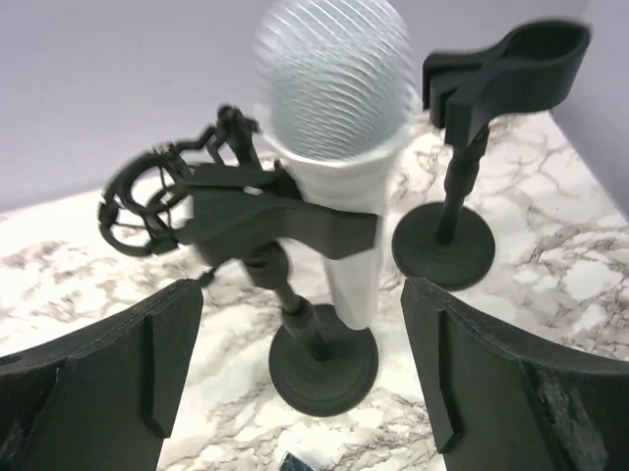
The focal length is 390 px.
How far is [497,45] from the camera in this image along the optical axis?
0.787 feet

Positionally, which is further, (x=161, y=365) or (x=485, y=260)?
(x=485, y=260)

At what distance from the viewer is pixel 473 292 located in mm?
404

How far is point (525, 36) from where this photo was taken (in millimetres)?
243

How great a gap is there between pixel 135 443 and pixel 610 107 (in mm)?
576

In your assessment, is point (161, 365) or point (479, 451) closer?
point (479, 451)

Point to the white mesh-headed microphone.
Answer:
(334, 128)

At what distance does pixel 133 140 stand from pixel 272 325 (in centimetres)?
30.8

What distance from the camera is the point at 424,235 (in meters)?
0.428

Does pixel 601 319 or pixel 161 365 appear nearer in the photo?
pixel 161 365

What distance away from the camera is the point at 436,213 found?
441mm

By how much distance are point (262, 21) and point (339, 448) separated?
0.433m

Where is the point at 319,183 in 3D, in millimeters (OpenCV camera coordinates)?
(1, -21, 148)

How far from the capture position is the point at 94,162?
20.58 inches

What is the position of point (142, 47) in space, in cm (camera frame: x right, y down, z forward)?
(-18.5, -20.3, 40.6)

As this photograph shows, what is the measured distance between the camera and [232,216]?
0.170 meters

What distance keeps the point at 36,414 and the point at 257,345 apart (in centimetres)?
35.5

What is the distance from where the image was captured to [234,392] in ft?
1.270
